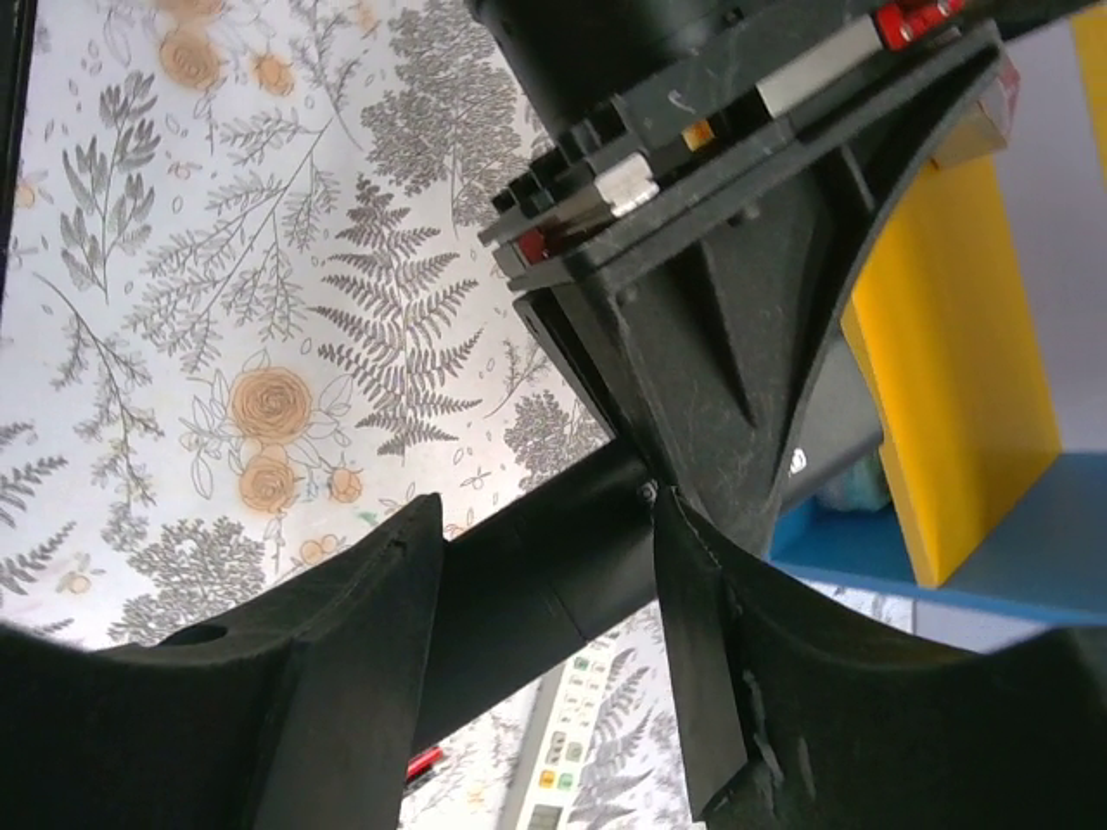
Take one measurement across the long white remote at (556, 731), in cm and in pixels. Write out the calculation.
Actual size ≈ 3.8 cm
Edges: (530, 724), (588, 741)
Size in pixels = √((588 - 530)² + (741 - 724)²) = 60 px
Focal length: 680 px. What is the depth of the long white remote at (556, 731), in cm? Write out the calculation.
Depth = focal length · actual size / size in pixels = 680 · 3.8 / 60 = 43.1 cm
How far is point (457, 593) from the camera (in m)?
0.146
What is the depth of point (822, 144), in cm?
12.3
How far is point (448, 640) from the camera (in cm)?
14.6
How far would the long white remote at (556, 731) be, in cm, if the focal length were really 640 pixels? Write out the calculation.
Depth = focal length · actual size / size in pixels = 640 · 3.8 / 60 = 40.5 cm
